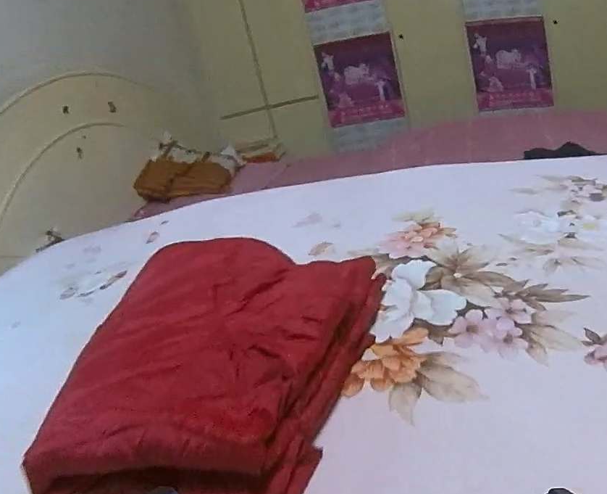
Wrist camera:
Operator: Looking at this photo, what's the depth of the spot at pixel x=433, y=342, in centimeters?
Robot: Maybe 42.7 cm.
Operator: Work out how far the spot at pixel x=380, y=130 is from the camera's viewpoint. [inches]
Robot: About 107.7 in from the camera.
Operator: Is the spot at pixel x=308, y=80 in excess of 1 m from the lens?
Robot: yes
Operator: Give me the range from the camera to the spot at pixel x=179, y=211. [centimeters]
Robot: The depth is 96.3 cm.
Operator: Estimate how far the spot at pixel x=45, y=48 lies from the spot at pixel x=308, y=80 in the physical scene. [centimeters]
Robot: It's about 138.0 cm.
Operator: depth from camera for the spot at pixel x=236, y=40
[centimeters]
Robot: The camera is 267.2 cm from the spot at pixel x=236, y=40.
